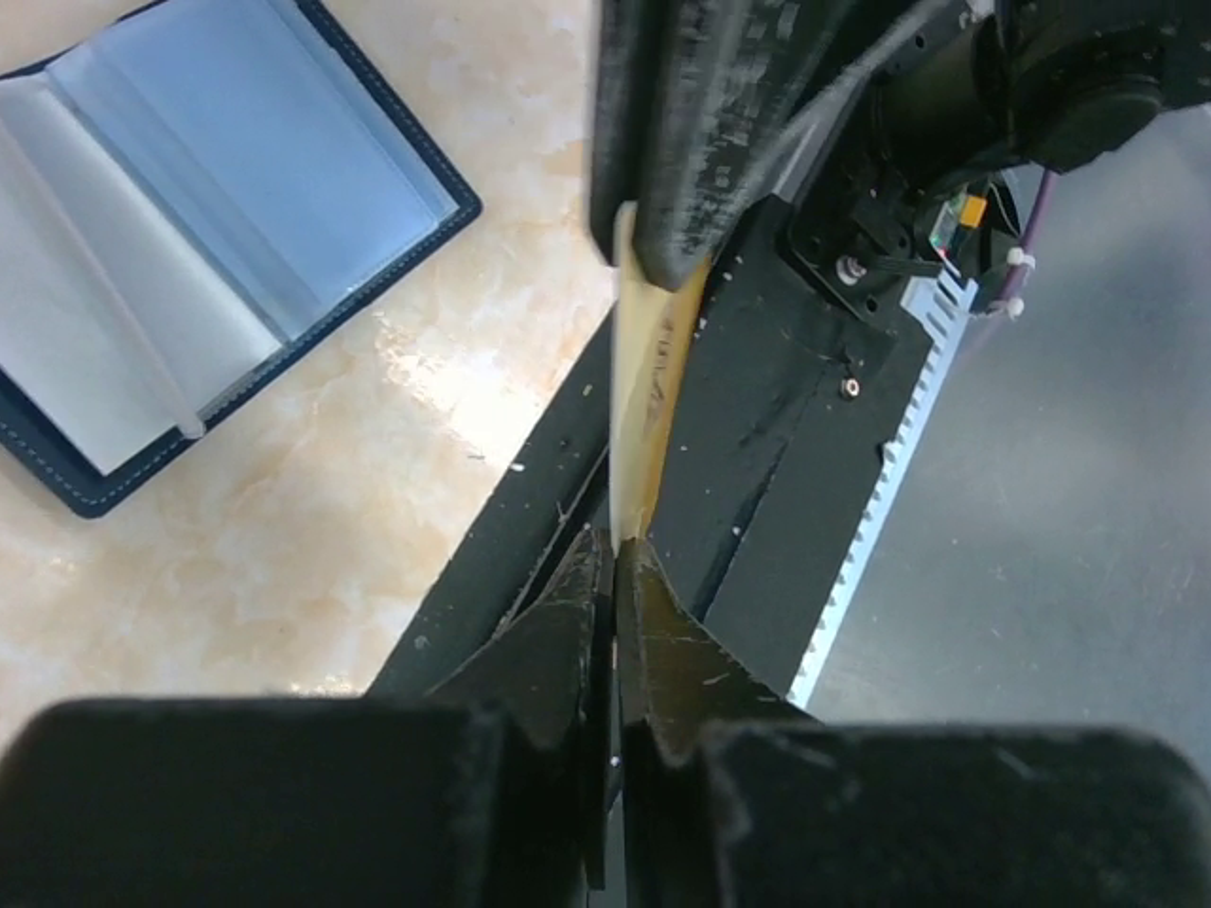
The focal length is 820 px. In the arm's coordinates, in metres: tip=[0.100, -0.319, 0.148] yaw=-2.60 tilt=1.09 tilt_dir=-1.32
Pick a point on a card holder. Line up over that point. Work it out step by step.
Card holder: at (105, 279)
Where the gripper would land: (406, 566)
Error right in the picture: about -0.089 m
Error up in the picture: about 0.072 m
Picture right, in the arm's axes = (cos(yaw), sin(yaw)) = (cos(-2.60), sin(-2.60)) = (-0.857, -0.516)
Picture up, in the arm's axes = (-sin(yaw), cos(yaw)) = (0.516, -0.857)
Move = error right * picture right + error up * picture up = -0.089 * (-0.857, -0.516) + 0.072 * (0.516, -0.857) = (0.113, -0.016) m
New position = tip + move = (0.100, -0.319) + (0.113, -0.016) = (0.213, -0.335) m
Length of the move = sqrt(0.113^2 + (-0.016)^2) = 0.114 m
Lined up before the move (within 0.02 m)? 0.114 >= 0.02, so no
